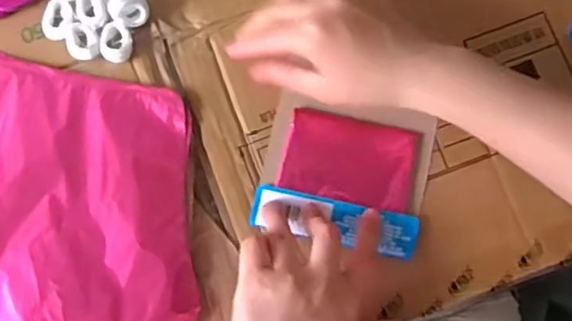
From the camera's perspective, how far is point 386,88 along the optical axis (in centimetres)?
36.3

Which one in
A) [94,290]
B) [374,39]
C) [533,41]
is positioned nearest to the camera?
[374,39]

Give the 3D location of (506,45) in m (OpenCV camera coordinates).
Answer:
(0.163, -0.085, 0.454)

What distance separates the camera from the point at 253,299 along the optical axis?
0.35 meters

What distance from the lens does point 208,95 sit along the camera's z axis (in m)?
0.44

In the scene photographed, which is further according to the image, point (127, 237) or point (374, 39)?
point (127, 237)

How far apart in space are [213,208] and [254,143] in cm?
5.5

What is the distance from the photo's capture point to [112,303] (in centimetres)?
40.3

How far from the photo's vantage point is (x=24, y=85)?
431 mm

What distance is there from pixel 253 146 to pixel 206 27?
9.5cm

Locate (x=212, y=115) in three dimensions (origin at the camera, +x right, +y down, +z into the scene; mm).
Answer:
(-53, -32, 437)

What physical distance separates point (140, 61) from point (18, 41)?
9.1cm

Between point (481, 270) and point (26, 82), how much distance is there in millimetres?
349

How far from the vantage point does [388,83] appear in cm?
36.2

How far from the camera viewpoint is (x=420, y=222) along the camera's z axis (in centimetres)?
42.9

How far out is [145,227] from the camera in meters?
0.41

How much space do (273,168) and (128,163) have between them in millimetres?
101

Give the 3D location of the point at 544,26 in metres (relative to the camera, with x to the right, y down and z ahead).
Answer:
(0.190, -0.098, 0.451)

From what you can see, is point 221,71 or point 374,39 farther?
point 221,71

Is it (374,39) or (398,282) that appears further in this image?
(398,282)

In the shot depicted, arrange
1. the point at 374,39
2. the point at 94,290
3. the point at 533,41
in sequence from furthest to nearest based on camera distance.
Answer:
the point at 533,41
the point at 94,290
the point at 374,39

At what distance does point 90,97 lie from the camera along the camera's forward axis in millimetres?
429

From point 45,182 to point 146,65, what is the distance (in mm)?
109
